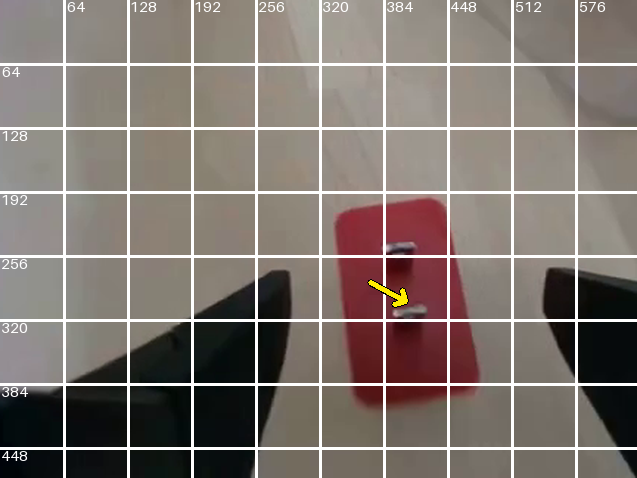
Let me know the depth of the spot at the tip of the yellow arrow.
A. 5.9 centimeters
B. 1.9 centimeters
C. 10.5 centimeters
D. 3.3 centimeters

C

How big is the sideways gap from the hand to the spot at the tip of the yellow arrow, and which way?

Left by 0.5 centimeters.

